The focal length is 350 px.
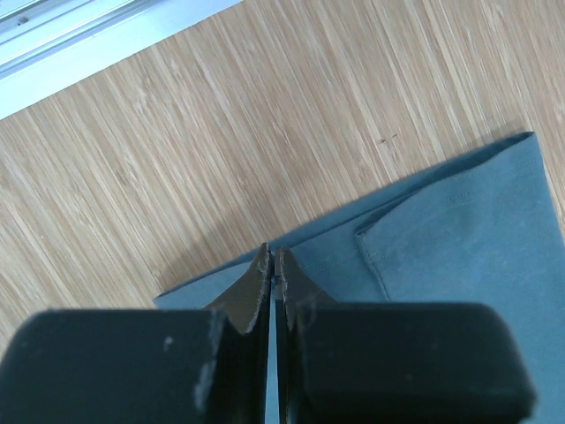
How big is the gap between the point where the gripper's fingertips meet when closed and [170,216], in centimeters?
8.9

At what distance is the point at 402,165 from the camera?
0.720ft

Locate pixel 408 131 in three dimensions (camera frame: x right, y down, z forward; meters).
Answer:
(0.078, -0.052, 0.217)

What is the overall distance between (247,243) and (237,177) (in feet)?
0.14

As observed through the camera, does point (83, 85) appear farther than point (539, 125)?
No

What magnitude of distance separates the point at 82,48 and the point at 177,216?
10.9 cm

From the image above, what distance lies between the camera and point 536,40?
8.56 inches

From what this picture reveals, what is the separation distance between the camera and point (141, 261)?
0.691 feet

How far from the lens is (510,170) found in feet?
0.70

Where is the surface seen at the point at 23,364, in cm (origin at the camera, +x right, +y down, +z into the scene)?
(-2.3, 1.3, 3.0)

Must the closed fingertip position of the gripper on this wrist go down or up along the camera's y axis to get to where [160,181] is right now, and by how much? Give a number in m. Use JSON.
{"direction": "up", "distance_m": 0.037}

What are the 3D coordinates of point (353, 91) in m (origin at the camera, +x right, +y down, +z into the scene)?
(0.043, -0.074, 0.210)

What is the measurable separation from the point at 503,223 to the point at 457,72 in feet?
0.34

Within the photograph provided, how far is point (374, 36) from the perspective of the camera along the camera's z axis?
0.678ft

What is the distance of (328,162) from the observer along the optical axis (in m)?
0.21

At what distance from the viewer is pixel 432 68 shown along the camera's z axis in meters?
0.21

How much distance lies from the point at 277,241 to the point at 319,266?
0.102 ft

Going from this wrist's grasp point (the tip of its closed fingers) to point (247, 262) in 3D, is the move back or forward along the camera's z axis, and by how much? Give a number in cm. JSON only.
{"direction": "forward", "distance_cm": 6.7}

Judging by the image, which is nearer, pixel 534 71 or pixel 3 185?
pixel 3 185

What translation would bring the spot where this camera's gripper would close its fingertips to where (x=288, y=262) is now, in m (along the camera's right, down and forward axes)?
(0.005, -0.001, -0.024)

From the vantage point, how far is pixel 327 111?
210mm

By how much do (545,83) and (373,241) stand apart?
0.15 metres

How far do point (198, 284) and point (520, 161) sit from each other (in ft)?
0.71

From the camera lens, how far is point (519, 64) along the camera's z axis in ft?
0.72
